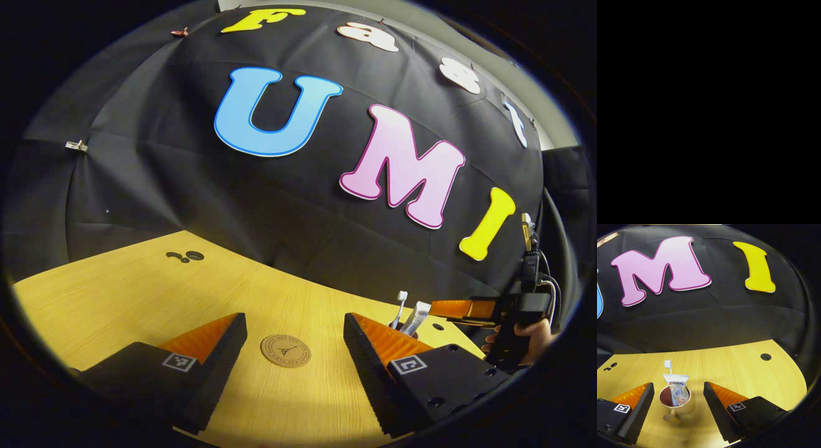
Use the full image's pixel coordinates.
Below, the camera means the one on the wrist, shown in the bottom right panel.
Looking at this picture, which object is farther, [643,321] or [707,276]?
[643,321]

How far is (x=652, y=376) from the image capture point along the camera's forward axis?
34.2 centimetres

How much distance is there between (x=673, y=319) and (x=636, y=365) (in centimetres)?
34.1

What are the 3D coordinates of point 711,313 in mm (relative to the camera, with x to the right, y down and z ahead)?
(14, -102, 398)

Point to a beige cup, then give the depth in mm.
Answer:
[685, 408], 166 mm

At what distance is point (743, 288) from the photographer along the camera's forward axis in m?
0.353

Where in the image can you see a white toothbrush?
(668,364)

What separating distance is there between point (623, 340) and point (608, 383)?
0.988 ft

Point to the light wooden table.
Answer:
[742,370]

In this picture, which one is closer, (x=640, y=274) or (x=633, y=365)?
(x=640, y=274)

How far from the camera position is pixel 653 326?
1.283ft

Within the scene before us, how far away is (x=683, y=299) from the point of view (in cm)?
34.6

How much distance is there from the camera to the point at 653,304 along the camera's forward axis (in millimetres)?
332

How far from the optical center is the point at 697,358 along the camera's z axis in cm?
44.9

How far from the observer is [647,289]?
0.289m

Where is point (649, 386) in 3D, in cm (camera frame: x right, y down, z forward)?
(-7.5, 8.0, 10.3)

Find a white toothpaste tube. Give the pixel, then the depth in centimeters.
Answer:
(677, 387), 15.7 centimeters

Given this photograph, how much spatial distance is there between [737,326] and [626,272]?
0.541 meters

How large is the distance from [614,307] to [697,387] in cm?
51.9

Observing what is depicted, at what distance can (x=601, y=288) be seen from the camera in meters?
0.196

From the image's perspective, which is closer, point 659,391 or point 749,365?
point 659,391
